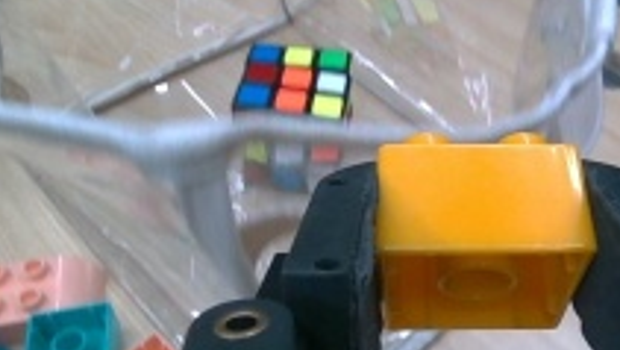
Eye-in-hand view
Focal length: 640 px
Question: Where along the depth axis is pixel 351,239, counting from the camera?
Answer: roughly 3.0 inches

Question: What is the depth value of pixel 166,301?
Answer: roughly 12.5 inches

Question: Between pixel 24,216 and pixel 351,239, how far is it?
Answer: roughly 12.4 inches

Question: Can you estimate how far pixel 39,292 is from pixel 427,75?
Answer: roughly 10.3 inches

